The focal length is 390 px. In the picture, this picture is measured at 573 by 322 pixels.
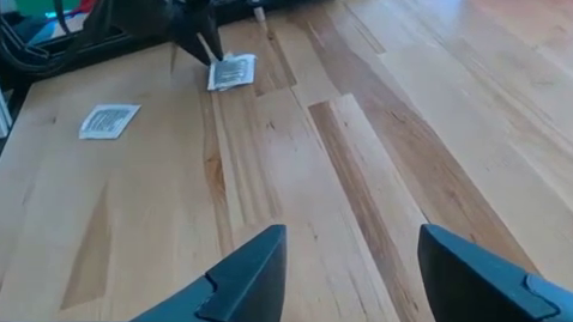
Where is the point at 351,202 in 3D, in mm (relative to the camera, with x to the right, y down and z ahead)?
(48, 30, 279)

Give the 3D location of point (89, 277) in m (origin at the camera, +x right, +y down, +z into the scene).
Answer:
(-0.141, 0.084, 0.289)

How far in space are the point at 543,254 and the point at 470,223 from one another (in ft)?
0.15

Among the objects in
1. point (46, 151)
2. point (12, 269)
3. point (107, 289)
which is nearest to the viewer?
point (107, 289)

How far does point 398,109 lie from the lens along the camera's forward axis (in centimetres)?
33.7

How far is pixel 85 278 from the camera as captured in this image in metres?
0.29

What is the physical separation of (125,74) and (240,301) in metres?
0.48

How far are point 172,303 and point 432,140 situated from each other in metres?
0.28

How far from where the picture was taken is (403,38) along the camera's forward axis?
1.349ft

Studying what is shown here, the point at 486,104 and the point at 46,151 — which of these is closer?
the point at 486,104

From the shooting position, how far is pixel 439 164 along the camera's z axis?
28.4 centimetres

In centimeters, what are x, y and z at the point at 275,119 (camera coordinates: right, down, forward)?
(-0.9, -3.9, 36.6)

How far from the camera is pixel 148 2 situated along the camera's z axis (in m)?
0.33

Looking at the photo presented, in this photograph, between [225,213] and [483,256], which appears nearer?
[483,256]

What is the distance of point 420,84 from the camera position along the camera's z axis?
35.3 centimetres

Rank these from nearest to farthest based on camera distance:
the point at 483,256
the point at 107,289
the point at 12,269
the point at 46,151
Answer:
1. the point at 483,256
2. the point at 107,289
3. the point at 12,269
4. the point at 46,151

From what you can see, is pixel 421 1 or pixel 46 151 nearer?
pixel 46 151

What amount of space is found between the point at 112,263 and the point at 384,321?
0.20 meters

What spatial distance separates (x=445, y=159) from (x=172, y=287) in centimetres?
21.6

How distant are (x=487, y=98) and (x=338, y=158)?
0.14m

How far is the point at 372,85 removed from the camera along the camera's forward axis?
368 mm

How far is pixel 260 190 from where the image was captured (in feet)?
1.01

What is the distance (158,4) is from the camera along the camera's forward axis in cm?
33.5
